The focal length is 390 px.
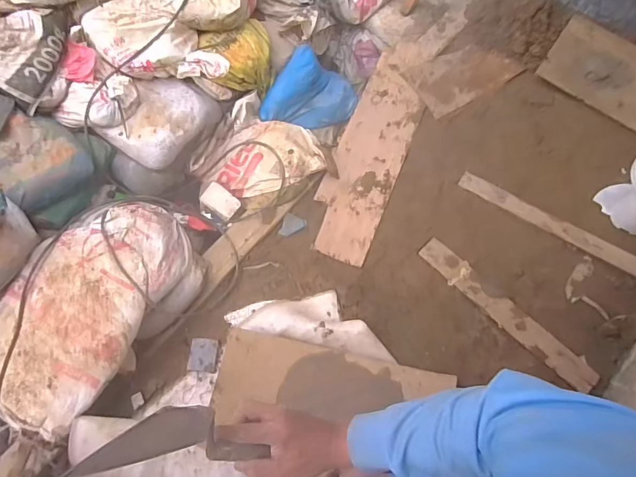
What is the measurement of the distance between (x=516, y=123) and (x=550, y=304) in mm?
860

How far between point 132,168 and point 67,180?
0.760 feet

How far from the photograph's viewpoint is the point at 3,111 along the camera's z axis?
136.2cm

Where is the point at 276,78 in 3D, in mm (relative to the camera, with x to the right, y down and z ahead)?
(-193, -742, 1815)

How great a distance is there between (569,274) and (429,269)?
0.549 metres

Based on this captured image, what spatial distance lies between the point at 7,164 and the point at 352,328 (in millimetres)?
1304

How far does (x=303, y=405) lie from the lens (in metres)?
1.361

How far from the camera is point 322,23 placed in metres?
1.840

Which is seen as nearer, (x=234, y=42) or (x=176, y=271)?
(x=176, y=271)

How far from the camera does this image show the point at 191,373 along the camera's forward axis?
1437 millimetres

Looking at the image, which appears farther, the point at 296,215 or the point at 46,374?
the point at 296,215

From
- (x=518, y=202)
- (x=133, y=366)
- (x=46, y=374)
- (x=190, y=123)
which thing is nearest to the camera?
(x=46, y=374)

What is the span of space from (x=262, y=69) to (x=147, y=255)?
0.944 m

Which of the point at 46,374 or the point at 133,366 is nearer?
the point at 46,374

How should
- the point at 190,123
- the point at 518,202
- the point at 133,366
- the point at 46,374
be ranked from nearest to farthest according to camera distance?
the point at 46,374, the point at 133,366, the point at 190,123, the point at 518,202

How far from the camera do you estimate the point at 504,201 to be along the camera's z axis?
1728mm

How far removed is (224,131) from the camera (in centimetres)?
176.4

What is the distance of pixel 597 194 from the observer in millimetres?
1707

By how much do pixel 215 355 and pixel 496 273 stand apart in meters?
1.133

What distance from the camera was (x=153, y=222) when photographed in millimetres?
1468

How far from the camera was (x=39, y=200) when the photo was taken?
134.5cm

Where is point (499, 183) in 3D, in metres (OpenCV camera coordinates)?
(0.825, -0.253, 1.808)

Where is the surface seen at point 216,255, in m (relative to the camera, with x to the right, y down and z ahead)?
(-0.413, 0.069, 1.591)
